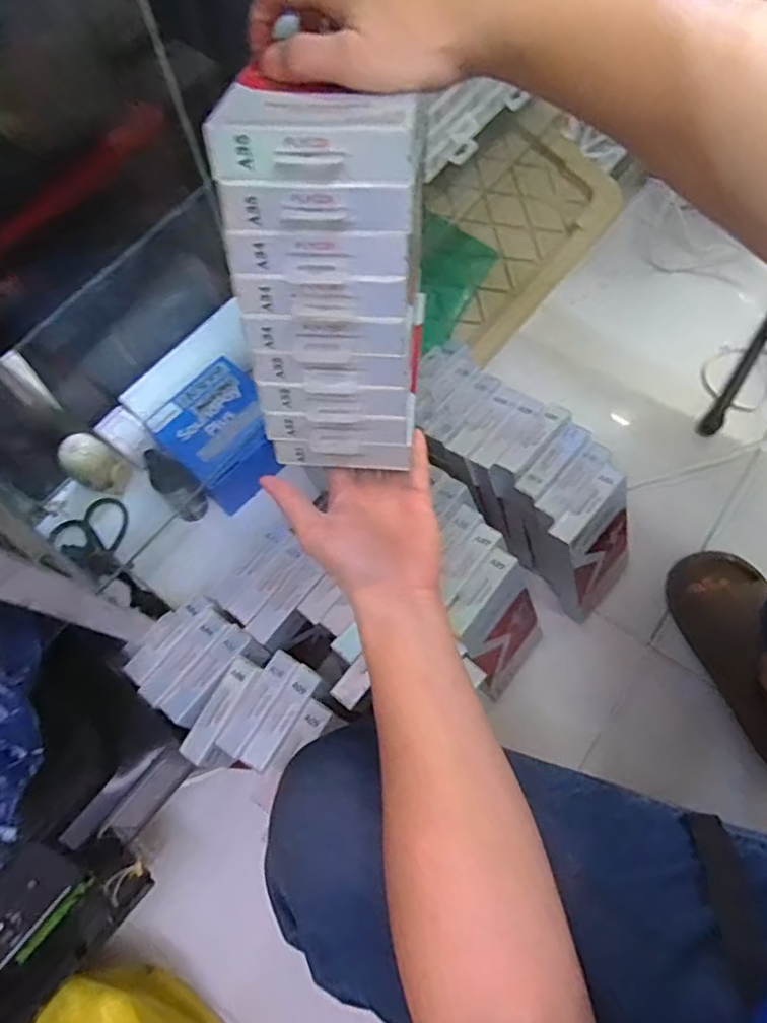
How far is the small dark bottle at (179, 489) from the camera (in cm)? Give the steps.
Edges: (145, 450), (203, 516)
Real size ~ 10.1 cm
Size in pixels = sqrt((203 - 145)**2 + (516 - 450)**2) = 88 px
Focal length ~ 640 px
Depth = focal length * real size / size in pixels = 640 * 10.1 / 88 = 73.5 cm
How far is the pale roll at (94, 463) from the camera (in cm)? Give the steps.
Edges: (61, 442), (126, 486)
Real size ~ 9.4 cm
Size in pixels = sqrt((126 - 61)**2 + (486 - 442)**2) = 78 px
Depth = focal length * real size / size in pixels = 640 * 9.4 / 78 = 77.1 cm
